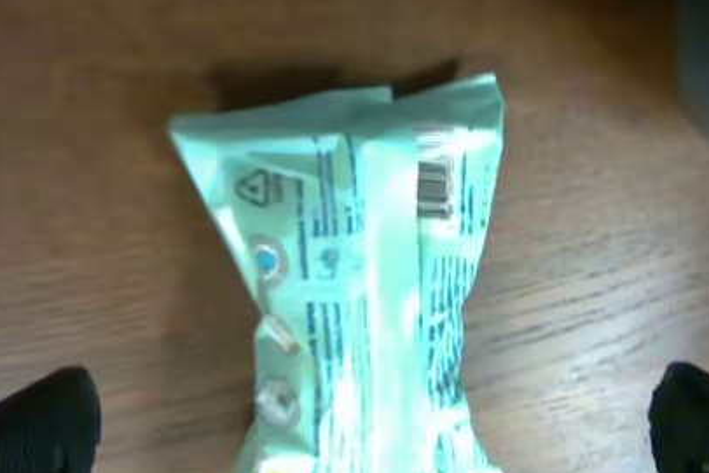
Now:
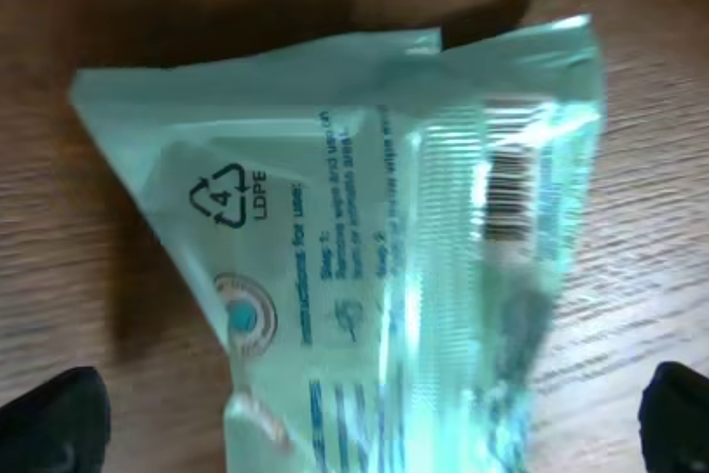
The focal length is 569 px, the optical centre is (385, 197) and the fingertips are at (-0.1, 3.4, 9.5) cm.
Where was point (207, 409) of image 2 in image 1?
[242, 346]
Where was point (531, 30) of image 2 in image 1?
[457, 85]
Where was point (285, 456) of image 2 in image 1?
[292, 356]
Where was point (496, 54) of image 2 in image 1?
[431, 101]
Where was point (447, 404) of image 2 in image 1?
[396, 320]
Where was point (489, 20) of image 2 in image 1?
[430, 79]
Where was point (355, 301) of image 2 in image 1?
[334, 249]
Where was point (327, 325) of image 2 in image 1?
[317, 265]
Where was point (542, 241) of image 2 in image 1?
[462, 221]
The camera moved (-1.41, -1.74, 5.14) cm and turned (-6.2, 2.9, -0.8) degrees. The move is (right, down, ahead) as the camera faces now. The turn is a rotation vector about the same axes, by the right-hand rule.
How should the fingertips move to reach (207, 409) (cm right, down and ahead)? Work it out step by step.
Same point in image 1: (242, 346)
Lens distortion: small
Corrected for the turn = (242, 346) rotated by (6.2, -2.9, 0.8) degrees = (213, 281)
Parallax in y = 281 - 409 = -128 px
Pixels from centre = 281 - 197 = 84 px
Depth = (focal length × move down - pixels from centre × move ahead) / parallax = (569 × (-1.74) - 84 × 5.14) / (-128) = (-990.06 - 431.76) / (-128) = -1421.82 / (-128) = 11.1 cm
Right of the camera = (x - centre x) × depth / focal length = (207 - 385) × 11.1 / 569 = -3.5 cm
Down from the camera = (y - centre y) × depth / focal length = (409 - 197) × 11.1 / 569 = 4.1 cm
Offset = (right, down, depth) - fingertips = (-3.5, 4.1, 11.1) - (-0.1, 3.4, 9.5) = (-3.4, 0.7, 1.6) cm
Between the fingers? maybe
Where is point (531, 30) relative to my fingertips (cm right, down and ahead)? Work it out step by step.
Same point in image 1: (457, 85)
Lens distortion: small
Corrected for the turn = (457, 85) rotated by (6.2, -2.9, 0.8) degrees = (431, 21)
Parallax in x = 431 - 531 = -100 px
Pixels from centre = 431 - 385 = 46 px
Depth = (focal length × move right - pixels from centre × move ahead) / parallax = (569 × (-1.41) - 46 × 5.14) / (-100) = (-802.29 - 236.44) / (-100) = -1038.73 / (-100) = 10.4 cm
Right of the camera = (x - centre x) × depth / focal length = (531 - 385) × 10.4 / 569 = 2.7 cm
Down from the camera = (y - centre y) × depth / focal length = (30 - 197) × 10.4 / 569 = -3.1 cm
Offset = (right, down, depth) - fingertips = (2.7, -3.1, 10.4) - (-0.1, 3.4, 9.5) = (2.8, -6.5, 0.9) cm
Between the fingers? no
